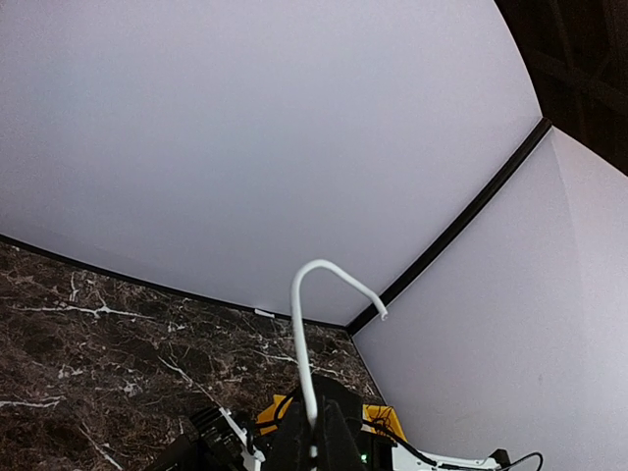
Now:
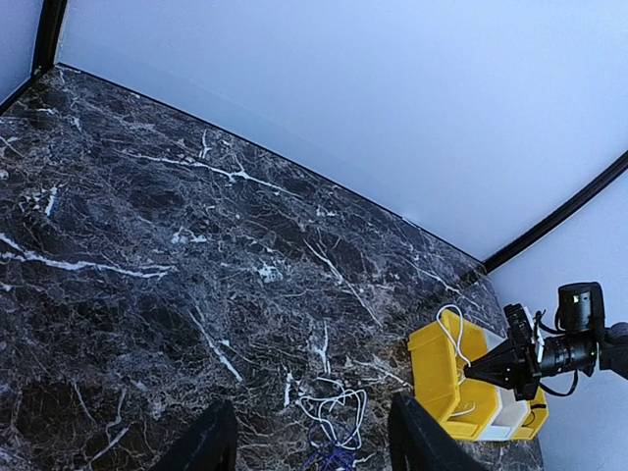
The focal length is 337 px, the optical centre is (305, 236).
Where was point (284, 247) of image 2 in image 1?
[141, 366]
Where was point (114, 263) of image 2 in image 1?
[23, 399]
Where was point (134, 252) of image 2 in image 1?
[35, 389]
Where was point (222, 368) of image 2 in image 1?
[107, 463]
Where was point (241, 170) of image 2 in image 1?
[104, 305]
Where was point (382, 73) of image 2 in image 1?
[205, 206]
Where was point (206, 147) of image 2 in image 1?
[74, 290]
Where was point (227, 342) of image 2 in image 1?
[107, 445]
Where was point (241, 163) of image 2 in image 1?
[103, 298]
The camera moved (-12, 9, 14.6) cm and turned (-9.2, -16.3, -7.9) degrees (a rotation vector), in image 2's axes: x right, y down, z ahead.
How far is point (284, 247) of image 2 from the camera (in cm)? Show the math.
Match in image 1: (141, 366)
Lens distortion: too large to triangulate
Estimated depth ≈ 44.9 cm
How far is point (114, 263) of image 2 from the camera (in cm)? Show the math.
Match in image 1: (23, 399)
Lens distortion: too large to triangulate
Estimated depth ≈ 29.5 cm
